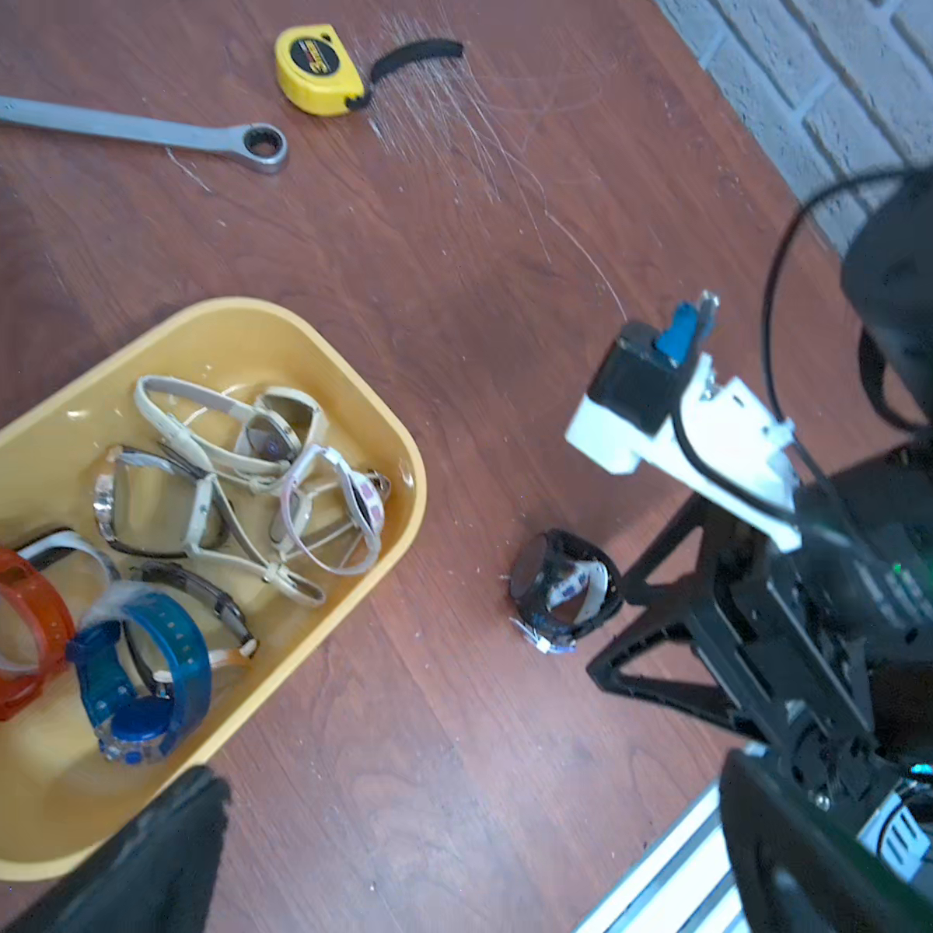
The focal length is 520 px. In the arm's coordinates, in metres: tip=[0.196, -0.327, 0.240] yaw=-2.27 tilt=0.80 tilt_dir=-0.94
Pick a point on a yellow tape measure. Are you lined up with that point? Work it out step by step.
Yellow tape measure: pixel (322, 82)
Where the gripper would land if lowered straight down: (390, 687)
Offset right in the picture ≈ -0.069 m
Offset up in the picture ≈ 0.385 m
Picture right, in the arm's axes = (cos(yaw), sin(yaw)) = (cos(-2.27), sin(-2.27)) = (-0.644, -0.765)
Picture up, in the arm's axes = (-sin(yaw), cos(yaw)) = (0.765, -0.644)
Move = offset right · picture right + offset up · picture up = -0.069 · (-0.644, -0.765) + 0.385 · (0.765, -0.644) = (0.339, -0.195) m
New position = tip + move = (0.196, -0.327) + (0.339, -0.195) = (0.535, -0.522) m
Distance to move = √(0.339² + (-0.195)²) = 0.391 m
Lined up (within 0.02 m)? 0.391 ≥ 0.02, so no
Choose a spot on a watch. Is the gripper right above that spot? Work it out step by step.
Watch: pixel (141, 724)
Where the gripper would land if lowered straight down: (390, 687)
Offset right in the picture ≈ -0.121 m
Offset up in the picture ≈ -0.012 m
Picture right, in the arm's axes = (cos(yaw), sin(yaw)) = (cos(-2.27), sin(-2.27)) = (-0.644, -0.765)
Picture up, in the arm's axes = (-sin(yaw), cos(yaw)) = (0.765, -0.644)
Move = offset right · picture right + offset up · picture up = -0.121 · (-0.644, -0.765) + (-0.012) · (0.765, -0.644) = (0.069, 0.100) m
New position = tip + move = (0.196, -0.327) + (0.069, 0.100) = (0.265, -0.227) m
Distance to move = √(0.069² + 0.100²) = 0.121 m
Lined up (within 0.02 m)? 0.121 ≥ 0.02, so no
